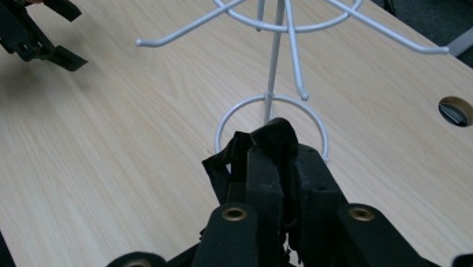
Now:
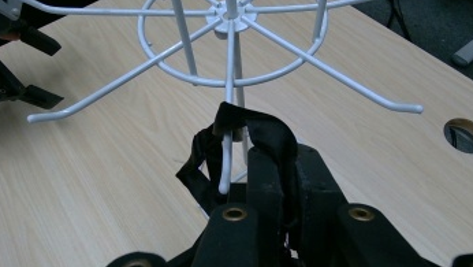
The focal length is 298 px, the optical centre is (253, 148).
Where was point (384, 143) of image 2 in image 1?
[386, 115]
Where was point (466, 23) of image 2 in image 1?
[454, 21]
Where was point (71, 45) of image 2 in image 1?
[88, 14]
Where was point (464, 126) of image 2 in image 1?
[455, 104]
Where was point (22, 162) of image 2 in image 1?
[46, 120]
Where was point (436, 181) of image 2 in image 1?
[431, 149]
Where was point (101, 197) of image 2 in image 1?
[126, 155]
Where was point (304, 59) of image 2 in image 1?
[349, 14]
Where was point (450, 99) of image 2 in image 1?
[445, 79]
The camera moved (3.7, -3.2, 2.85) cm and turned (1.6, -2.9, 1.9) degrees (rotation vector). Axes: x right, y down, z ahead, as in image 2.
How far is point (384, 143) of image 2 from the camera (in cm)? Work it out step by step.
Match in image 1: (386, 115)
Lens distortion: small
Corrected for the turn = (386, 115) rotated by (-1.6, 2.9, -1.9) degrees = (403, 118)
Disparity in y = 118 - 143 = -25 px
Pixels from centre = 118 - 148 = -30 px
Depth = (focal length * move down - pixels from centre * move ahead) / disparity = (298 * (-3.2) - (-30) * 2.85) / (-25) = (-953.6 - (-85.5)) / (-25) = -868.1 / (-25) = 34.7 cm
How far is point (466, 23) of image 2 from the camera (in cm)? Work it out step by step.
Match in image 1: (454, 21)
Lens distortion: small
Corrected for the turn = (454, 21) rotated by (-1.6, 2.9, -1.9) degrees = (470, 19)
Disparity in x = 470 - 466 = 4 px, too small to triangulate
Depth by eye: about 135.3 cm
